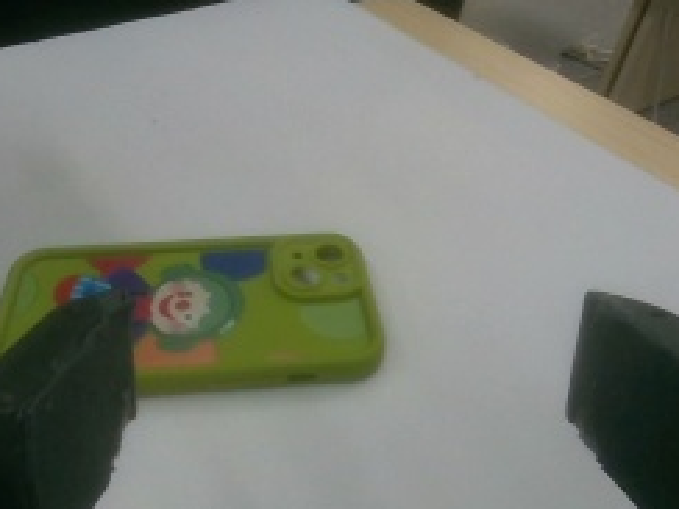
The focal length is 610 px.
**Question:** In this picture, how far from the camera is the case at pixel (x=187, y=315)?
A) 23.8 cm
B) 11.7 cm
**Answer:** A

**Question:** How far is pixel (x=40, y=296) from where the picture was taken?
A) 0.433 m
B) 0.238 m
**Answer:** B

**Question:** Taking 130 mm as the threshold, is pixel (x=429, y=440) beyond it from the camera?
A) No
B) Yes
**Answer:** B

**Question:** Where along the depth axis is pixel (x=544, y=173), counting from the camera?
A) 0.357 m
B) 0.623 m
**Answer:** A

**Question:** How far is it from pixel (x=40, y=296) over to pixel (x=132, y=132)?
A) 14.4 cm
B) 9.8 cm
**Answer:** A

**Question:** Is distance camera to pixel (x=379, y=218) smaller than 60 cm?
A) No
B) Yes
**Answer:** B

